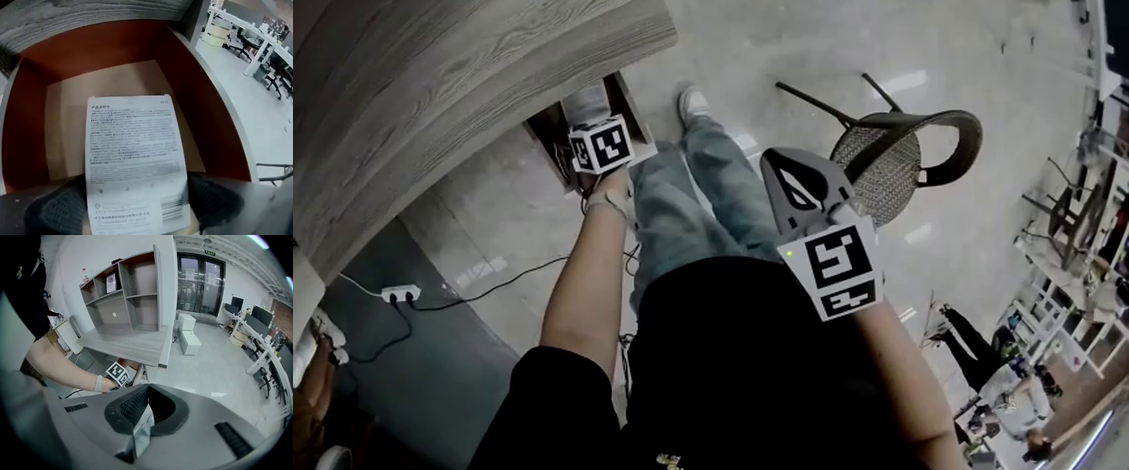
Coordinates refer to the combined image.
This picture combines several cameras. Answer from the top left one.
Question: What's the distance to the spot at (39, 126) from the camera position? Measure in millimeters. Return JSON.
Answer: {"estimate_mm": 93}

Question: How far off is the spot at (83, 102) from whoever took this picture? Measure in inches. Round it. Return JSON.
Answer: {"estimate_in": 5}

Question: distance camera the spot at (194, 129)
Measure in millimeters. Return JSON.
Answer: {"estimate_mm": 124}

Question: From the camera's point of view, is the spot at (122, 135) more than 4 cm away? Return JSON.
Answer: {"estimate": true}

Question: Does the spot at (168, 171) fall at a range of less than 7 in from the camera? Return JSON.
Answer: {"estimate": true}

